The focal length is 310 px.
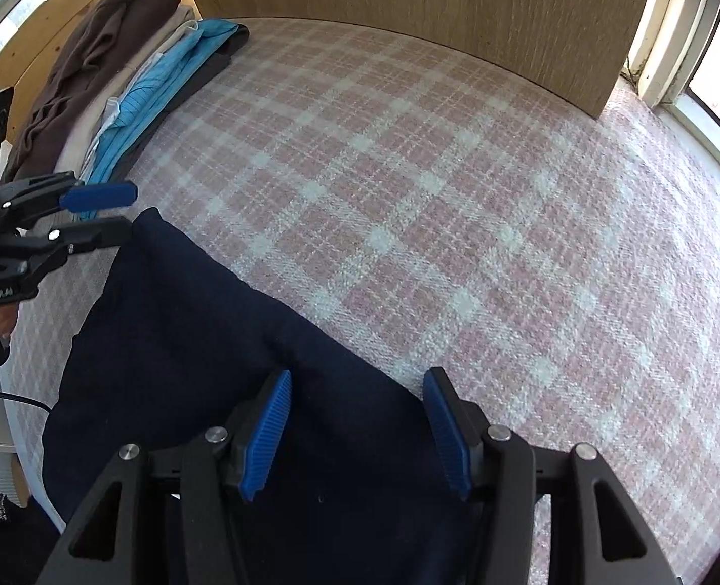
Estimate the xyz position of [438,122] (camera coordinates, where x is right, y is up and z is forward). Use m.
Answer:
(0.042, 0.090, 0.145)

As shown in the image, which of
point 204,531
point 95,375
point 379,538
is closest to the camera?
point 204,531

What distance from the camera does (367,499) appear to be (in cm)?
10.3

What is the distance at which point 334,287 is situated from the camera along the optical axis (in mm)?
130

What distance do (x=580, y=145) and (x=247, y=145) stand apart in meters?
0.195

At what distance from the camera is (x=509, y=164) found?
0.132 m

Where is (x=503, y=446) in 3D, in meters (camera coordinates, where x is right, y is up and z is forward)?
(0.037, -0.039, 0.066)

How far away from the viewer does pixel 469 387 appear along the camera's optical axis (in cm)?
11.0

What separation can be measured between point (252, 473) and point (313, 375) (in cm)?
5.4

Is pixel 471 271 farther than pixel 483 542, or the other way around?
pixel 471 271

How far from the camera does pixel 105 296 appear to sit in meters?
0.152

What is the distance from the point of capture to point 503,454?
64mm

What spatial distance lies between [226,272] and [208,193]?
0.190 ft

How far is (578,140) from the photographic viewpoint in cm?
12.9

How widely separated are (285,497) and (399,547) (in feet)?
0.169

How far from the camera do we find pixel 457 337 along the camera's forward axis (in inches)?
4.58

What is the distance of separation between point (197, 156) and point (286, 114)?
66 mm

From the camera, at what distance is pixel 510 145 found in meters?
0.134

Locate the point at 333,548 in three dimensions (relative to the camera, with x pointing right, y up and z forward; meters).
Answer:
(-0.011, -0.106, 0.096)

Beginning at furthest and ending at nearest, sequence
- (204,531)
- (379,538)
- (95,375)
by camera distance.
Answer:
(95,375)
(379,538)
(204,531)

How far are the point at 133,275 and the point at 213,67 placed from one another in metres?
0.191

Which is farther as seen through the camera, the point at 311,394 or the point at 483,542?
the point at 311,394

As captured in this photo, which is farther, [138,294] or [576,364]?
[138,294]
